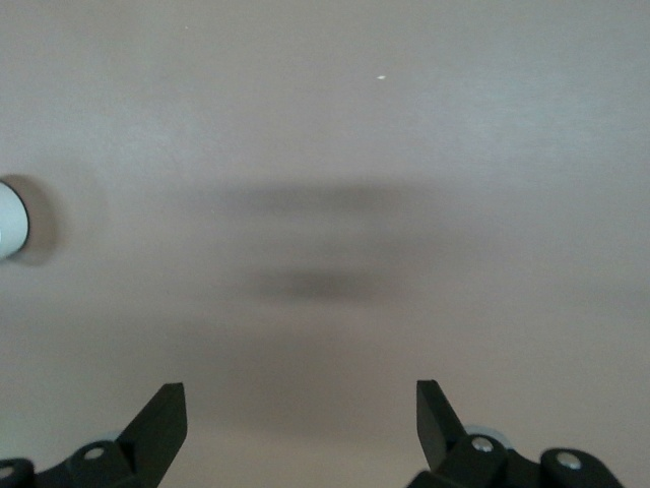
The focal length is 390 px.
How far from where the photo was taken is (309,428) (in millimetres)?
460

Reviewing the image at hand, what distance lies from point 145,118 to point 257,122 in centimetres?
13.4

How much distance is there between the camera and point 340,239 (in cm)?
40.2

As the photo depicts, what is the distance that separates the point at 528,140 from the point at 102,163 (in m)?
0.455

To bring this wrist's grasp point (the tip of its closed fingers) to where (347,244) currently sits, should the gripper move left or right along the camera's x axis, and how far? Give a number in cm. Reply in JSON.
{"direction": "right", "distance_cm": 3.2}

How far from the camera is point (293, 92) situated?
0.384 meters

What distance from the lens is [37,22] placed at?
0.441 metres

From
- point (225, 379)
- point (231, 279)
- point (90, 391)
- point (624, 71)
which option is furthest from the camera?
point (90, 391)

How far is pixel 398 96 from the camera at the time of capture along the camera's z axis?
360 mm

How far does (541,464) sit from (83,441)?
657 mm

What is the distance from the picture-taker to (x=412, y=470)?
43.7cm

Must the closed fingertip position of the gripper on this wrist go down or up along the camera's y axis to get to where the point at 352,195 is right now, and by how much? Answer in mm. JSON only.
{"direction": "up", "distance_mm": 109}

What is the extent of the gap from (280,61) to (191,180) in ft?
0.520

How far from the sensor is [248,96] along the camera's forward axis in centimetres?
39.7

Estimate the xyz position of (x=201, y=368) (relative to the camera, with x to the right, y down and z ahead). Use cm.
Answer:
(-15.5, 15.1, 48.3)

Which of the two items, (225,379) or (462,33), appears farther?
(225,379)

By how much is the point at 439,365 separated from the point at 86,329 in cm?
45.0

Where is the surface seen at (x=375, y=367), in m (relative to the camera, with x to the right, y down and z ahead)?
(0.051, 0.131, 0.422)

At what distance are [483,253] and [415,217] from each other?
0.072 metres

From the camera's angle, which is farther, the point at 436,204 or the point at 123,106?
the point at 123,106

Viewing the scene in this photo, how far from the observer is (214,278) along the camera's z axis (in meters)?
0.451

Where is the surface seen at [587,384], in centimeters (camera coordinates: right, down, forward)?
(24.7, 13.2, 36.9)

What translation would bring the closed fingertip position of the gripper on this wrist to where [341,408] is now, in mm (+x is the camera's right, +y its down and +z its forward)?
(27, 124, 280)

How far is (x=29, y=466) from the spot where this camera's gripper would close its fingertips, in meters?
0.091

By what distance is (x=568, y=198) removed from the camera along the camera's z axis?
341 millimetres

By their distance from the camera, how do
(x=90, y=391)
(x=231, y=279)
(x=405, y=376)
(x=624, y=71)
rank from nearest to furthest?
1. (x=624, y=71)
2. (x=405, y=376)
3. (x=231, y=279)
4. (x=90, y=391)

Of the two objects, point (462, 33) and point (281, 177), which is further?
point (281, 177)
